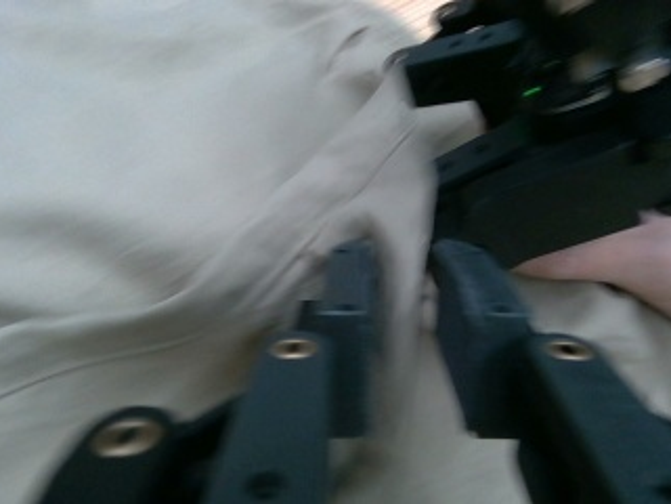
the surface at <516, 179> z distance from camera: 3.5 inches.
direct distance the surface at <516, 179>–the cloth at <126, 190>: 5.5 inches.
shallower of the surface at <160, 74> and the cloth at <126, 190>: The cloth at <126, 190>.
